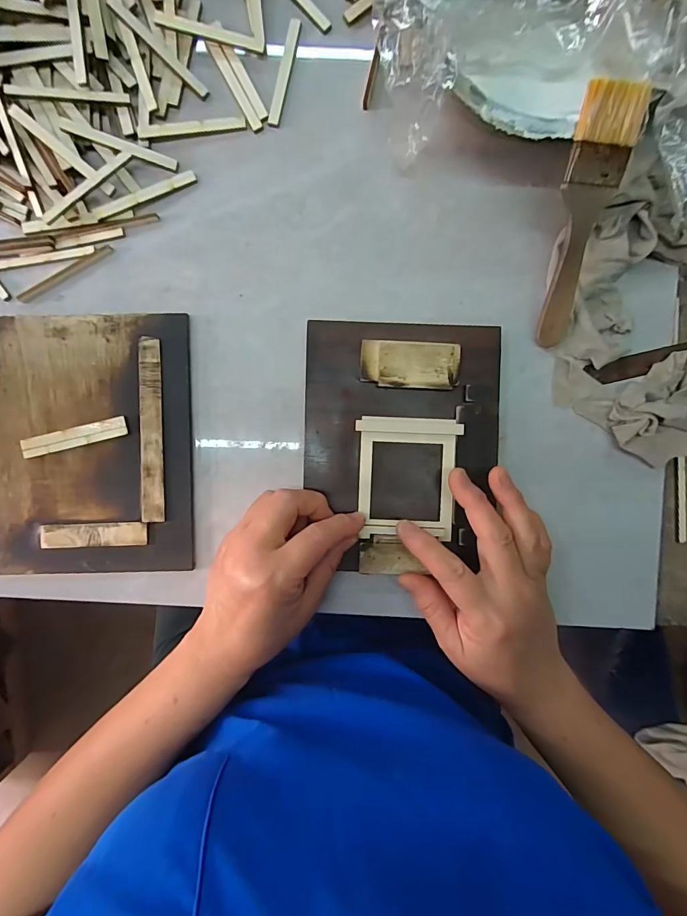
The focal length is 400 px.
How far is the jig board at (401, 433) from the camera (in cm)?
30.1
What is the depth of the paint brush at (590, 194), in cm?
26.8
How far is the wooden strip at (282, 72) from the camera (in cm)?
30.1
